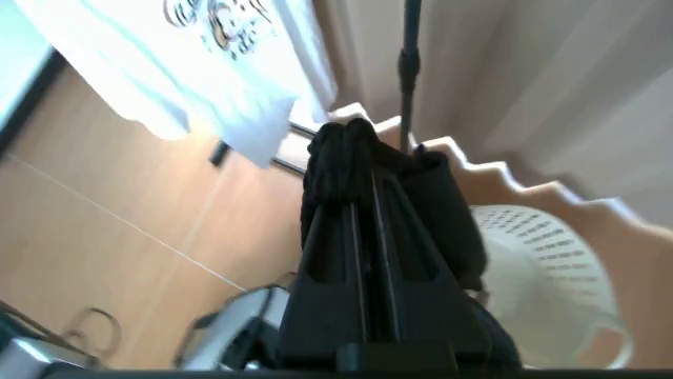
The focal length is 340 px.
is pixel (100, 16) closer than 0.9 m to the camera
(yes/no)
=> Yes
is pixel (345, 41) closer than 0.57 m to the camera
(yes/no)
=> No
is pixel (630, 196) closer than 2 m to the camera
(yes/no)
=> Yes
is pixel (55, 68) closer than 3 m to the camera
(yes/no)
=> Yes
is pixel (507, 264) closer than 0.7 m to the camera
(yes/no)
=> No
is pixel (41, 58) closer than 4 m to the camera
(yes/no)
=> Yes
